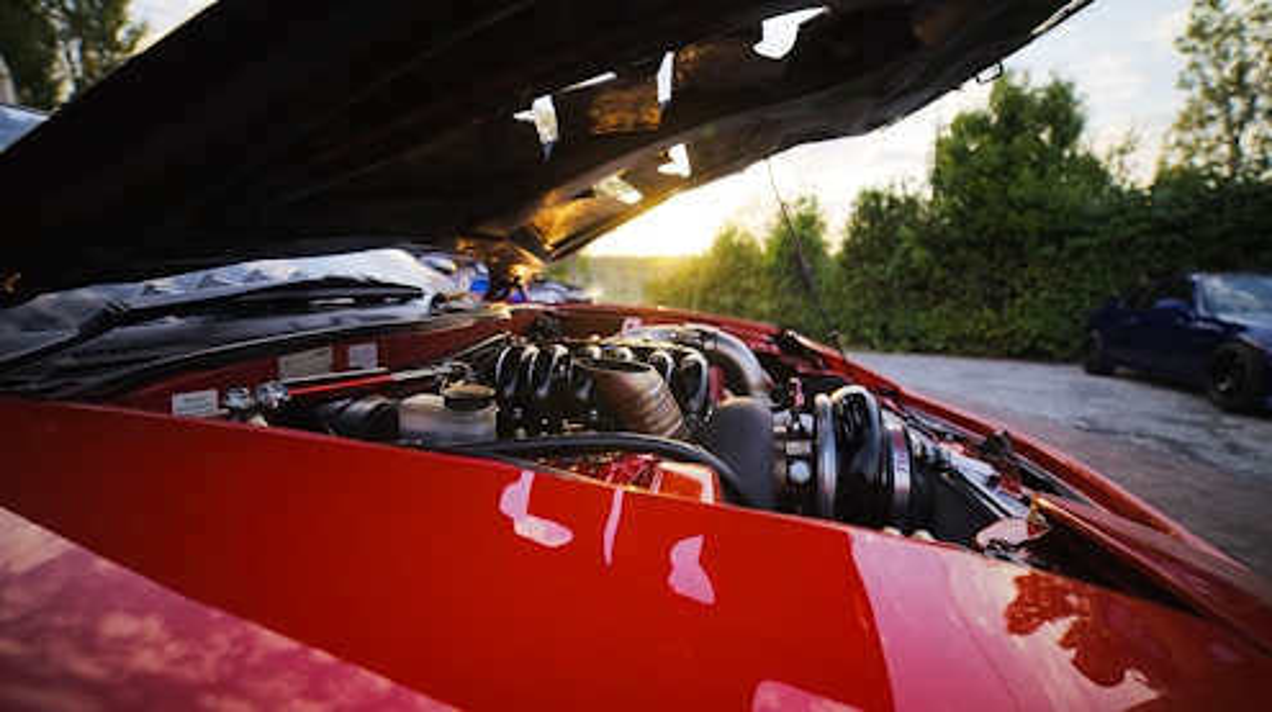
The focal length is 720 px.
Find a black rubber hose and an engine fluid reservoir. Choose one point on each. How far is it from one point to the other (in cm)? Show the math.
Black rubber hose: at (612, 445), depth ≈ 71.9 cm
Engine fluid reservoir: at (448, 415), depth ≈ 79.1 cm
Gap in the image plane ≈ 18.4 cm
Depth gap = 79.1 − 71.9 = 7.2 cm
Distance = √(gap in the image plane² + depth gap²) = √(18.4² + 7.2²) = 19.8 cm
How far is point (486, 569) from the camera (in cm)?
47.5
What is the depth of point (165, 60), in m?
0.616
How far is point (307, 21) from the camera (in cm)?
60.4
